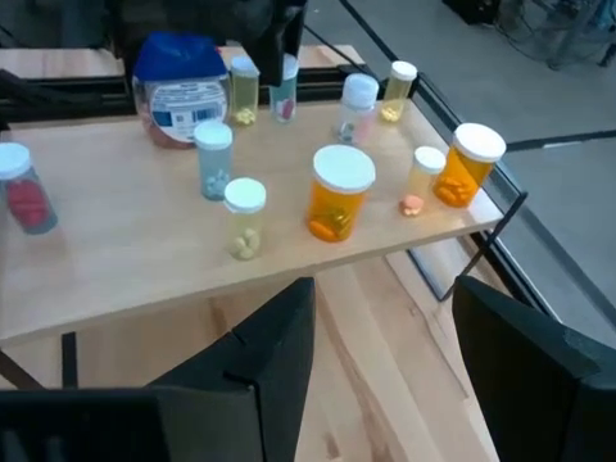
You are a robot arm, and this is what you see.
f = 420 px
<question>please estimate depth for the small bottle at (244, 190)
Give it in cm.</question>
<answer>26.7</answer>
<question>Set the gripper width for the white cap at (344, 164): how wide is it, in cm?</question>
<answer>4.3</answer>
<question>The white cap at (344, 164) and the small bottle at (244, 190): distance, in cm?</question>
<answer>7.3</answer>
